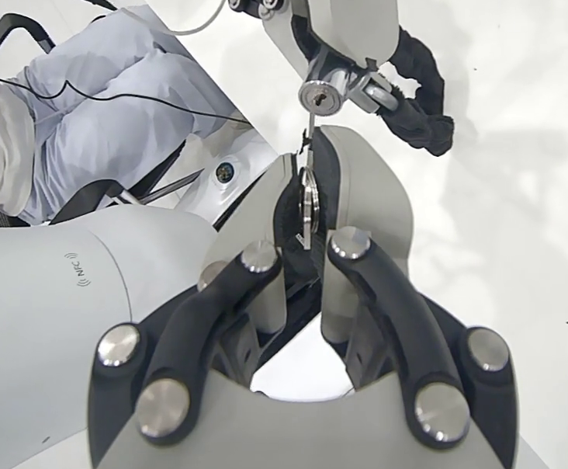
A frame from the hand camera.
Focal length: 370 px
Of the point at (79,368) and the point at (301,8), which one is farther from the camera?
the point at (79,368)
Of the keyhole at pixel (320,97) and the point at (344,337), which one is farther from the camera?
the keyhole at pixel (320,97)
Of the point at (191,331) and the point at (300,313), which one is farther from the camera?
the point at (300,313)
